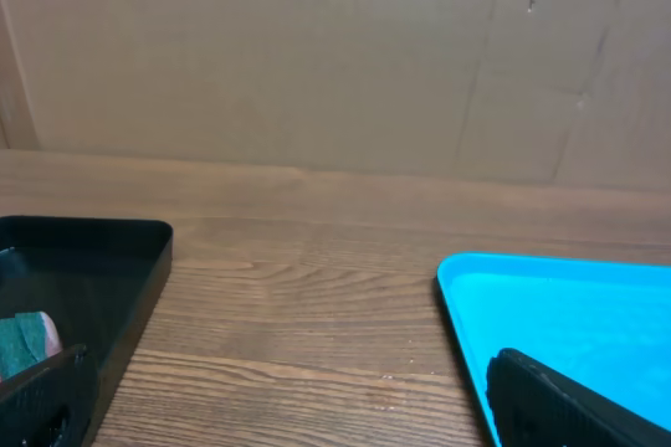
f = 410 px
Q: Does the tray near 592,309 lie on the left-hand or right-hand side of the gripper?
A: right
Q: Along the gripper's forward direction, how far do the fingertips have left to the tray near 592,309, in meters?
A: about 0.215 m
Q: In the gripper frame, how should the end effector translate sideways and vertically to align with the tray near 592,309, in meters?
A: right: 0.264 m, down: 0.151 m
